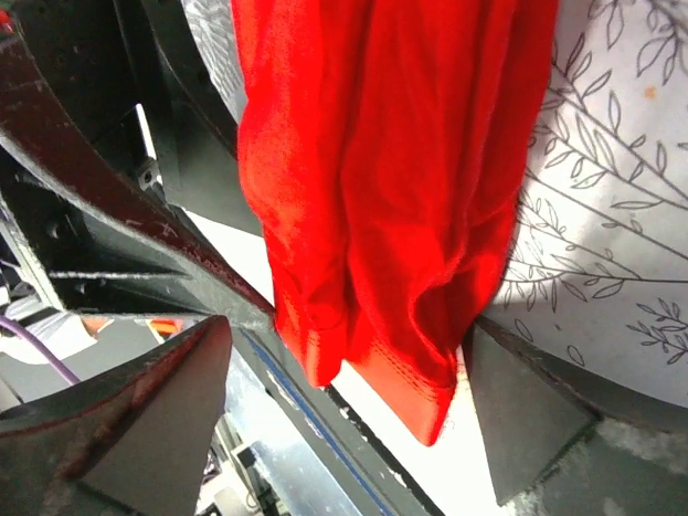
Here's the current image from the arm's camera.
Prompt: What's the z-distance of the point at x=135, y=410 from the camera? Report lengths in inches.
Response: about 3 inches

Prompt: Estimate the camera's range to the point at x=246, y=313. Report lengths in inches.
Response: about 7 inches

Prompt: What's the distance to the point at x=35, y=146 from the camera position? Report lengths in inches.
Response: about 5 inches

Prompt: What's the z-distance of the point at x=99, y=391 from the camera? Report lengths in inches.
Response: about 3 inches

Prompt: Say how far the point at x=549, y=477 is from the point at x=135, y=410. Report lengths in inches.
Response: about 3 inches

Prompt: Camera-to-point at x=549, y=477 range? Report lengths in inches.
Response: about 3 inches

Prompt: Compute the depth of the point at x=634, y=122 in camera coordinates. Report lengths in inches.
Response: about 3 inches

